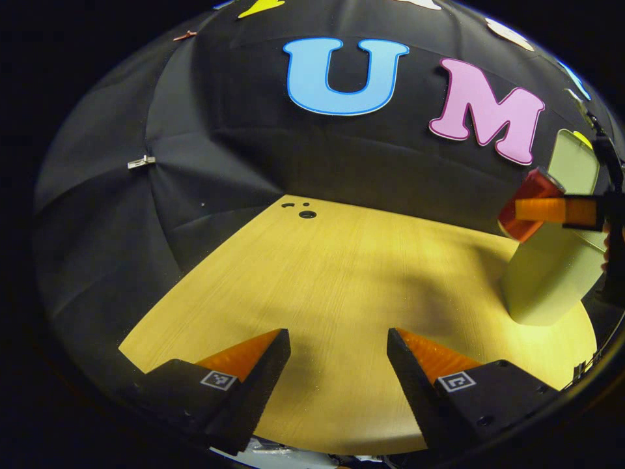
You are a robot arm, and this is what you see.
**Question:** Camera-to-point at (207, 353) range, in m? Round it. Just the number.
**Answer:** 0.23

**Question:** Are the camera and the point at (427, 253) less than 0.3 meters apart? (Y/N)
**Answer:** N.

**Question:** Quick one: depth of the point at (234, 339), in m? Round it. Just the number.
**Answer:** 0.26

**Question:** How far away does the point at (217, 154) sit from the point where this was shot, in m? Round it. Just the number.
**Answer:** 0.63

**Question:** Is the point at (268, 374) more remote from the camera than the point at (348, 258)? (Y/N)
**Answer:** N.

